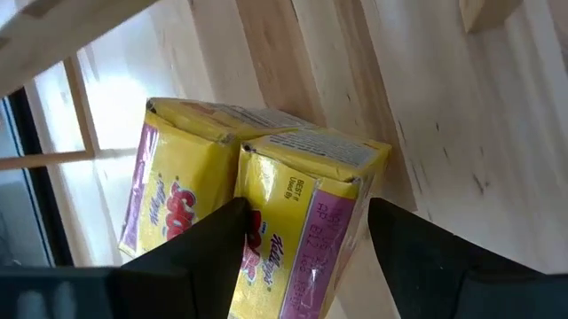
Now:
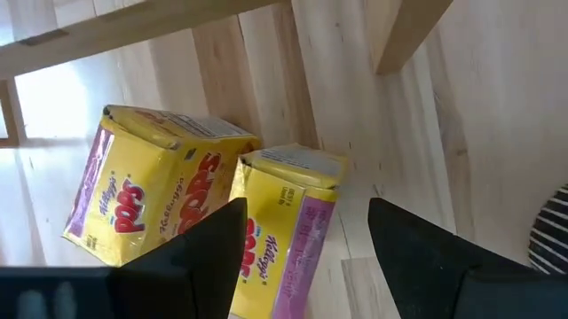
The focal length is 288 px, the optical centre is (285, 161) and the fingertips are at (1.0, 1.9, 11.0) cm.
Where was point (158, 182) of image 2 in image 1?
[210, 184]
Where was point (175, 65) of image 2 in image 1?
[226, 58]
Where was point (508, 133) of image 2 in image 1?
out of view
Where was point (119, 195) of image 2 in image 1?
[168, 201]
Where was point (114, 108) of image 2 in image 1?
[158, 100]
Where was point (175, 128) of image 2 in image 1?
[227, 119]
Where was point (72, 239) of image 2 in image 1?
[128, 252]
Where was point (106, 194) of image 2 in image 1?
[155, 201]
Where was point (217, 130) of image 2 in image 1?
[276, 120]
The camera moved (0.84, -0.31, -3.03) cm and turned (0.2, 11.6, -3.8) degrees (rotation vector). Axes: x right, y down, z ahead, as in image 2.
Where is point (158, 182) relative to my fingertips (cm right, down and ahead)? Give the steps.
In image 1: (210, 184)
Lens distortion: small
Without the rotation = (210, 184) rotated by (-0.2, -11.6, 3.8) degrees = (142, 179)
Disparity in x = 142 − 158 = -16 px
Pixels from centre = 142 − 285 = -143 px
Depth = (focal length × move right − pixels from centre × move ahead) ÷ disparity = (288 × 0.84 − (-143) × (-3.03)) ÷ (-16) = (241.92 − 433.29) ÷ (-16) = -191.37 ÷ (-16) = 12.0 cm
Right of the camera = (x − centre x) × depth ÷ focal length = (158 − 285) × 12.0 ÷ 288 = -5.3 cm
Down from the camera = (y − centre y) × depth ÷ focal length = (182 − 161) × 12.0 ÷ 288 = 0.9 cm
From the fingertips = (right, down, depth) − fingertips = (-5.3, 0.9, 12.0) − (1.0, 1.9, 11.0) = (-6.3, -1.0, 1.0) cm
Between the fingers? no
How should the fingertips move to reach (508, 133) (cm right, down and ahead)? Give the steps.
In image 1: out of view, so can't triangulate
Depth ≈ 20.1 cm
Right of the camera ≈ 15.8 cm
Down from the camera ≈ -2.0 cm
From the fingertips = (right, down, depth) − fingertips = (15.8, -2.0, 20.1) − (1.0, 1.9, 11.0) = (14.8, -3.9, 9.1) cm
Between the fingers? no
